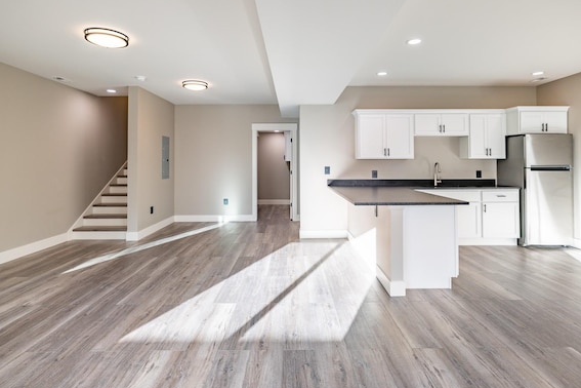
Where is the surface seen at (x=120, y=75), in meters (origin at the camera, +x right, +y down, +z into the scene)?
(-2.45, -1.71, 4.42)

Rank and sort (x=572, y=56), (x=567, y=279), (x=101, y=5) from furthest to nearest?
1. (x=572, y=56)
2. (x=567, y=279)
3. (x=101, y=5)

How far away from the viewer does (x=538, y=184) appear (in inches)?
172

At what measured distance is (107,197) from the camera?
5.86 meters

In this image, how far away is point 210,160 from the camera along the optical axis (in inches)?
264

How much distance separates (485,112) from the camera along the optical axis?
468 cm

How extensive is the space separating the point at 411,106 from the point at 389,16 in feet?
10.4

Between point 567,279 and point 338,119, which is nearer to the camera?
point 567,279

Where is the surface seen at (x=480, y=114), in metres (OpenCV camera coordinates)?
(2.95, -1.24, 4.69)

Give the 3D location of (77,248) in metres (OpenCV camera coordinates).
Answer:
(-3.14, 0.80, 4.59)

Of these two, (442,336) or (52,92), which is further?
(52,92)

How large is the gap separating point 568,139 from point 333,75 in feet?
12.1

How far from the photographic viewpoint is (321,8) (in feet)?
6.62

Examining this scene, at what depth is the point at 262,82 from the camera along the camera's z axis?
4.81 metres

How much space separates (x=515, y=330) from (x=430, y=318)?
553mm

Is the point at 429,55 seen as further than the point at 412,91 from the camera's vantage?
No

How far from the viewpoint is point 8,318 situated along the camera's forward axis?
245cm

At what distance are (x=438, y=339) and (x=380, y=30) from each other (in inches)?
89.7

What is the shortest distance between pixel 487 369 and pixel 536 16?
9.83 ft

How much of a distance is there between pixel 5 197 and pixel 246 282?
3.40m

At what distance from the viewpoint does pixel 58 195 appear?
488 cm

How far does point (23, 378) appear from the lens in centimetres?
175

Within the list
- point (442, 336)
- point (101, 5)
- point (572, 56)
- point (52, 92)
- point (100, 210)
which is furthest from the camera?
point (100, 210)
